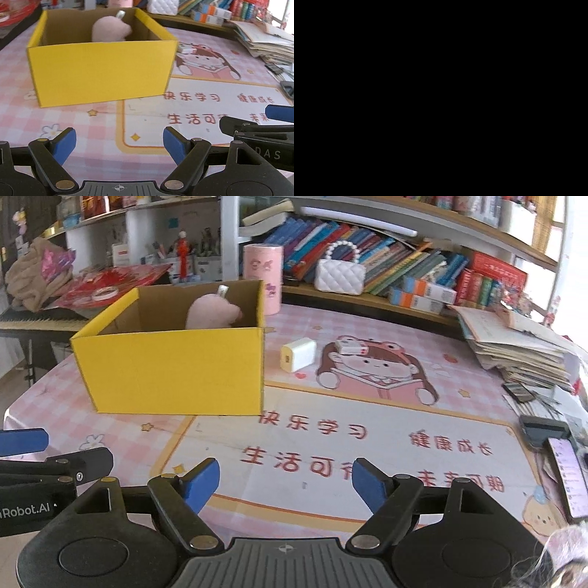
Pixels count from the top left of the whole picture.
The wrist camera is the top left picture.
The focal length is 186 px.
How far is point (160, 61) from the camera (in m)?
0.307
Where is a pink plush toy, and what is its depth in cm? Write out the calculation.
Position in the image: (111, 30)
Opposite edges: (91, 37), (126, 23)
Apparent size = sqrt((126 - 91)**2 + (37 - 23)**2) = 38 px
Real size ~ 8.5 cm
Distance = focal length * real size / apparent size = 186 * 8.5 / 38 = 41.6 cm
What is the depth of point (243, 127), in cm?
12.7
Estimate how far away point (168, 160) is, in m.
0.246
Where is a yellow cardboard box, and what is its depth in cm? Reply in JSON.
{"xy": [100, 73], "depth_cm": 29.1}
